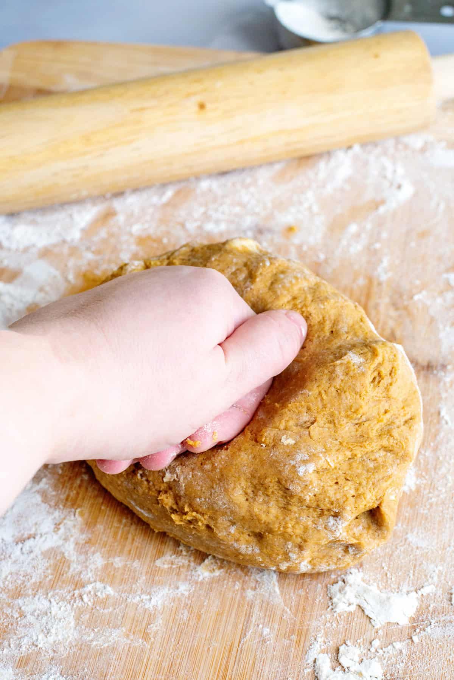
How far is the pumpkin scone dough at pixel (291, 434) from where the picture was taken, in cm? It's about 53.0cm away.
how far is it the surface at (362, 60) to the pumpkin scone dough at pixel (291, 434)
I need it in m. Around 0.328m.
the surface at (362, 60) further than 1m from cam No
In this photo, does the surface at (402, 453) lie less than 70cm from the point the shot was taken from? Yes
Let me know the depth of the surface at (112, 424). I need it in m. I'd estimate 0.475m.
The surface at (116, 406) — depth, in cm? 47.3cm from the camera.
